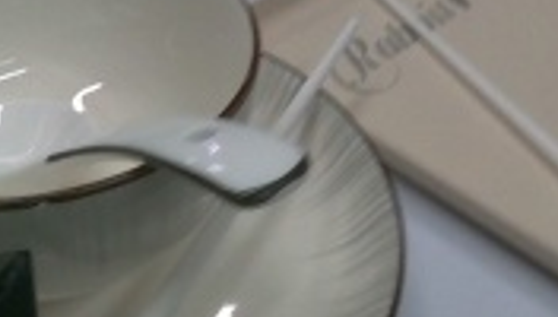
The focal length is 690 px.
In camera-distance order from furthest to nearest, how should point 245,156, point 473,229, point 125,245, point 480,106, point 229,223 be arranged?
point 480,106 → point 473,229 → point 229,223 → point 125,245 → point 245,156

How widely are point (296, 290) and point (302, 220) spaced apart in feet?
0.084

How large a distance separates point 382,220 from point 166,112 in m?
0.068

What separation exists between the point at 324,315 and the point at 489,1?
21.3 cm

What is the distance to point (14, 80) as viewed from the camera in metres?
0.205

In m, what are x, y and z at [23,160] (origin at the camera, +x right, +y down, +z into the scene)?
(-0.071, 0.001, 0.189)

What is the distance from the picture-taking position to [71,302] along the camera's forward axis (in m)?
0.189

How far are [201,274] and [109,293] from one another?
0.027 metres

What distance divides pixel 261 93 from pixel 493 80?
0.365 ft

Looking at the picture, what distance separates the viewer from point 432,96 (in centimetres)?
28.3

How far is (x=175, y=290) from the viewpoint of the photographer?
0.185 meters

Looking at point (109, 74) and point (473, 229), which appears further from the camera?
point (473, 229)

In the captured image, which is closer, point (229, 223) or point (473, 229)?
point (229, 223)

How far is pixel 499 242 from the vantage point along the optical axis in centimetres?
23.3

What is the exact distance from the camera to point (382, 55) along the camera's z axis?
0.982 feet

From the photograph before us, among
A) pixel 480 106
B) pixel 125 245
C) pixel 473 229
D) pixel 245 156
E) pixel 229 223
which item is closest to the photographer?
pixel 245 156

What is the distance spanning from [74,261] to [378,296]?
0.254ft

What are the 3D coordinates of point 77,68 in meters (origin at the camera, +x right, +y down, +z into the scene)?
(-0.061, -0.027, 0.208)

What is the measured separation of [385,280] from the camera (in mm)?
176

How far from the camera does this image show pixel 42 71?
8.17 inches

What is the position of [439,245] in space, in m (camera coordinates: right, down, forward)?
(0.053, 0.029, 0.229)

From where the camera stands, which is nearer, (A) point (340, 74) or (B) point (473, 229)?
(B) point (473, 229)

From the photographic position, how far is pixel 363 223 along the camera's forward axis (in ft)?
0.651
